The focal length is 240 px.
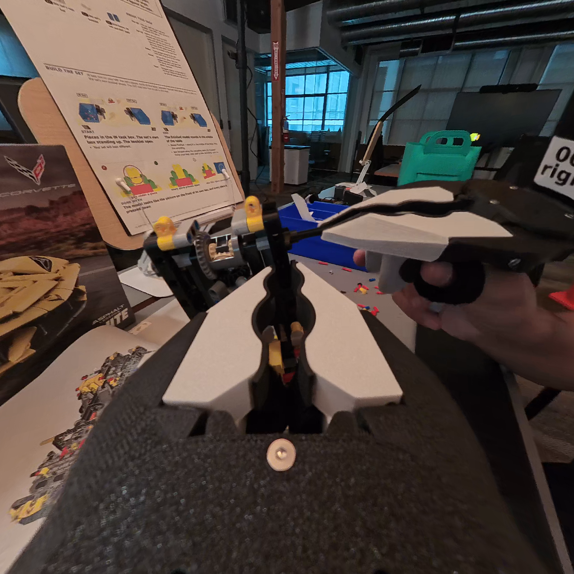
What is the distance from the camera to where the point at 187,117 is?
0.484 m

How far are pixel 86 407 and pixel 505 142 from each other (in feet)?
22.586

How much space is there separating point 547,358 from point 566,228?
16.2 cm

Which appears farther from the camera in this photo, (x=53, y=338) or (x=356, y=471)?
(x=53, y=338)

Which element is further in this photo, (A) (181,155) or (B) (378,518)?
(A) (181,155)

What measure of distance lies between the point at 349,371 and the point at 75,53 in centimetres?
55.4

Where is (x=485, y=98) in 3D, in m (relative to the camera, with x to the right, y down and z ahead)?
(3.781, -3.599, 4.598)

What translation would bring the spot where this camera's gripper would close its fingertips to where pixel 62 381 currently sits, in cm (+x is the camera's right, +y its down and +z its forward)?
(-27.1, 12.8, 13.8)

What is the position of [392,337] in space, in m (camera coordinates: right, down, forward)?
(0.036, 0.018, 0.083)

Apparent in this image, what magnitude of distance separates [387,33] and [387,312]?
21.806ft

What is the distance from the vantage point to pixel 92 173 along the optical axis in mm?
350

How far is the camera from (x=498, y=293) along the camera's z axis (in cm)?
16.4

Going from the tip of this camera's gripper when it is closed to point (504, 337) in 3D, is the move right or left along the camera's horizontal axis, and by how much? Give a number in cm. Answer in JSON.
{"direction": "right", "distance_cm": 19.0}

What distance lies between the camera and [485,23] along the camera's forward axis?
4017 millimetres

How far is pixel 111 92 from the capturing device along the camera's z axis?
0.377 metres

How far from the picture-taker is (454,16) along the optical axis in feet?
13.267

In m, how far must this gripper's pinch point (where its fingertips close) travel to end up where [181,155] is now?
0.446

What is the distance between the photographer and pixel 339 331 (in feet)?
0.281

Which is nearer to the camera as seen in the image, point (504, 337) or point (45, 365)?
point (504, 337)

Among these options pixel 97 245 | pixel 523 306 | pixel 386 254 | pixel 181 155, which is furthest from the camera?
pixel 181 155

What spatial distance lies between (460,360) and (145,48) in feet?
2.388

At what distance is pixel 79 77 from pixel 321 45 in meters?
6.027

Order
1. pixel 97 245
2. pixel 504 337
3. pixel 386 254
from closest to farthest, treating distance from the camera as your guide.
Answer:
pixel 386 254 < pixel 504 337 < pixel 97 245

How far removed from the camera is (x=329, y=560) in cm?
3.8

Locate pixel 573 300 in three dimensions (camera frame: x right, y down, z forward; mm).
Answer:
(2006, 93, 1688)

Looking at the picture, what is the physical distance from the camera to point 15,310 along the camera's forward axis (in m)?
0.271

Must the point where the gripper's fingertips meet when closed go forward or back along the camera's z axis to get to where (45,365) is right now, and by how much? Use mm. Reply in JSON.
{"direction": "forward", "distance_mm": 155}
